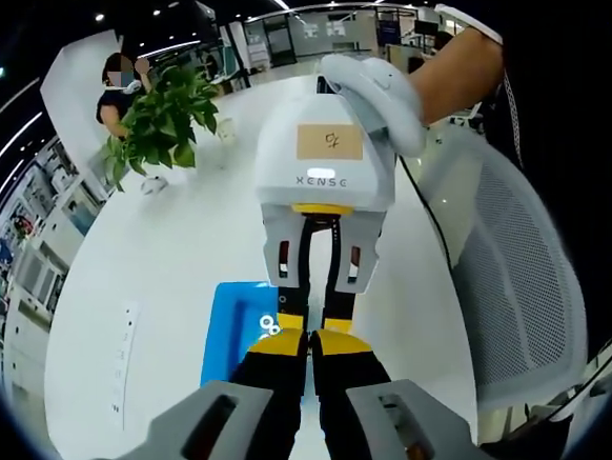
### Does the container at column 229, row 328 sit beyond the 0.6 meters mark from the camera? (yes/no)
no

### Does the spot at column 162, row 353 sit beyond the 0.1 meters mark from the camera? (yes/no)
yes

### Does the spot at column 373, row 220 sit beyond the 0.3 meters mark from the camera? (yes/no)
no

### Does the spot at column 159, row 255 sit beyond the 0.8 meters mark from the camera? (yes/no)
no

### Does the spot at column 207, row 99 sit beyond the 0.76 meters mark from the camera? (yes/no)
no

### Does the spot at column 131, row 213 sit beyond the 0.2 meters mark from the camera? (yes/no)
yes

